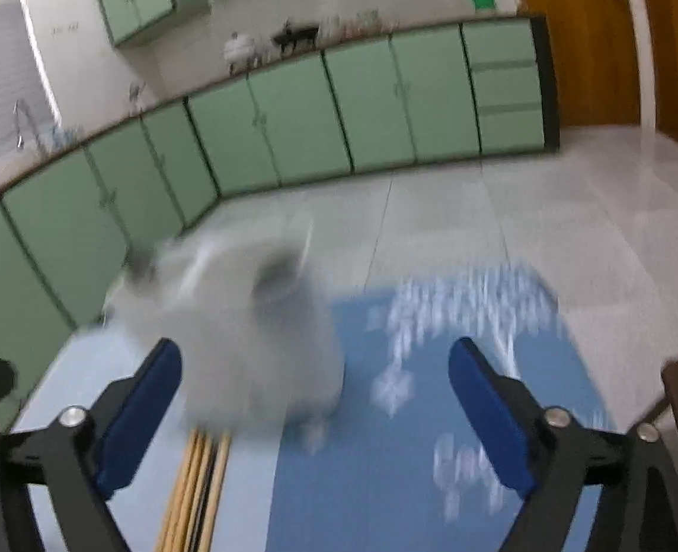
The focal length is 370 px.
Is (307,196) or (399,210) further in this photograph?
(307,196)

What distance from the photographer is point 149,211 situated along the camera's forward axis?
5.653ft

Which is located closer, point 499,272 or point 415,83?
point 499,272

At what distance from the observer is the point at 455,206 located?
153.1cm

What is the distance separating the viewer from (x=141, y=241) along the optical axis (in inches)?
65.04

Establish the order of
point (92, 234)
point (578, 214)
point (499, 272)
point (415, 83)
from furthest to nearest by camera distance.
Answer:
point (415, 83) > point (92, 234) > point (578, 214) > point (499, 272)

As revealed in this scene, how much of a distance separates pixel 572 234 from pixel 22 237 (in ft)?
6.997

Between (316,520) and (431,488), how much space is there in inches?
2.87

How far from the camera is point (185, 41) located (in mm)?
2212

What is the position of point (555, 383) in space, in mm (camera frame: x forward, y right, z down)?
(221, 156, 80)

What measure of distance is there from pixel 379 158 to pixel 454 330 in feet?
6.035

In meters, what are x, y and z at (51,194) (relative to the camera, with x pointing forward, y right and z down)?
(1.149, -1.206, -0.317)

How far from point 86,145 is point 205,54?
146.7cm

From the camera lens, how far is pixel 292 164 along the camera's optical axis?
2.125 meters

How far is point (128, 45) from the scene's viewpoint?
2.012 metres

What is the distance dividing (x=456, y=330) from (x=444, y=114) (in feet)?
5.770

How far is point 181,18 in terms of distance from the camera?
1956 mm

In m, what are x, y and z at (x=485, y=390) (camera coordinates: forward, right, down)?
(0.089, 0.039, 0.031)

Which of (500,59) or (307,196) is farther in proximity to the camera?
(307,196)

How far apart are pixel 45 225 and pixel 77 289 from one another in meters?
0.322

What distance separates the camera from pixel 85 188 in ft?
4.300

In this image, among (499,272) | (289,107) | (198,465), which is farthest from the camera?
(289,107)

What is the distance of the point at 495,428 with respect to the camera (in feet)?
0.267
